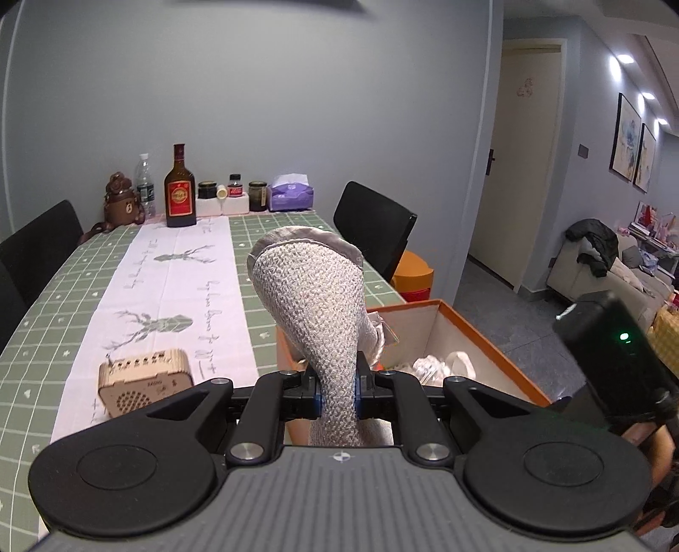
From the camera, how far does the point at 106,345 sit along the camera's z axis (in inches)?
15.37

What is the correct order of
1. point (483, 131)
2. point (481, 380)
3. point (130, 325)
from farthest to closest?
point (483, 131), point (130, 325), point (481, 380)

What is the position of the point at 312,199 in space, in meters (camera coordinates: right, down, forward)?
(-0.095, -0.293, 1.085)

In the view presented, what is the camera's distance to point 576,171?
176.3cm

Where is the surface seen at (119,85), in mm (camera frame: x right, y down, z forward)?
(-724, -648, 700)

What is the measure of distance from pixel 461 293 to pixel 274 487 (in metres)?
2.37

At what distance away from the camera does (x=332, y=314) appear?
115 millimetres

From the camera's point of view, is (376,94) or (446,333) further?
(376,94)

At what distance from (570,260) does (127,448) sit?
2694mm

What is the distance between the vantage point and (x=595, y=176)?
1.84 meters

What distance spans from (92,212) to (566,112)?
2761 millimetres

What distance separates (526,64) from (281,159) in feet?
7.63

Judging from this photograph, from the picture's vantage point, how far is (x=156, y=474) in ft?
0.15

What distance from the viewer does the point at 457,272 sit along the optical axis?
1.67 meters

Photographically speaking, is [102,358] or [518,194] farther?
[518,194]

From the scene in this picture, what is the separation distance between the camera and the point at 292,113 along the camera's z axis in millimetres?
988

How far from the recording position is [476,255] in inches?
110.54
